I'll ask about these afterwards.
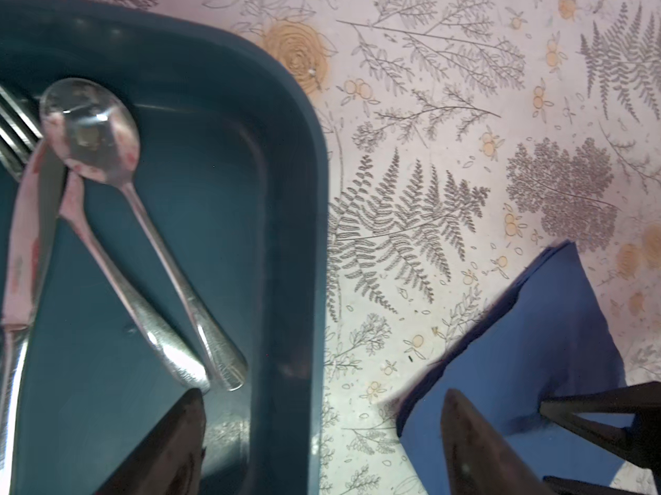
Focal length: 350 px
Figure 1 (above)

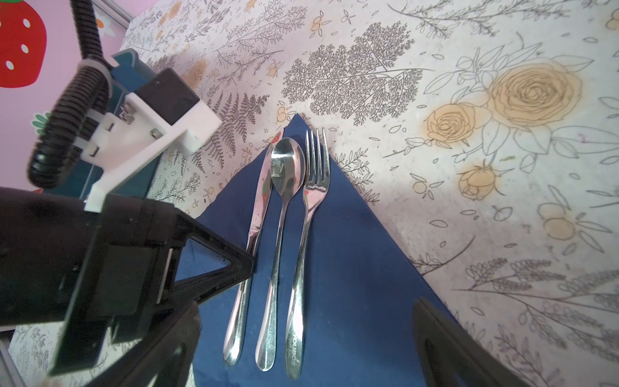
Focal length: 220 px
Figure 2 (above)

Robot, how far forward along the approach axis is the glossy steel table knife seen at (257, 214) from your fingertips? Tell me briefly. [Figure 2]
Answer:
It's 10.1 cm.
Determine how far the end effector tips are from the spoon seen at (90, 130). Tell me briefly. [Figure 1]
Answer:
About 14.8 cm from the spoon seen at (90, 130).
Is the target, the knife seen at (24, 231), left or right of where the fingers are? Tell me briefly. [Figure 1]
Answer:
That's left.
